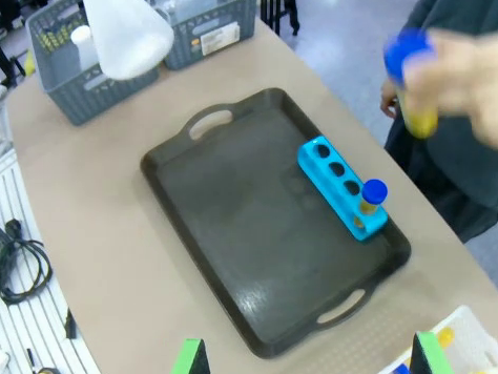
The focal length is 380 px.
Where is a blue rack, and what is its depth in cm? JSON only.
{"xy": [323, 165], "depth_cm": 56.8}
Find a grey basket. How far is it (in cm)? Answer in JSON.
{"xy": [83, 95], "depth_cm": 57.7}
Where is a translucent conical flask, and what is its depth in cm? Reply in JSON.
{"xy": [131, 35], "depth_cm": 29.0}
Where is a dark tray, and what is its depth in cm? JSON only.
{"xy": [278, 260], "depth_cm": 57.4}
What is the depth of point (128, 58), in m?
0.303
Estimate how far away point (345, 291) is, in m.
0.564
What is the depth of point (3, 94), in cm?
162.3
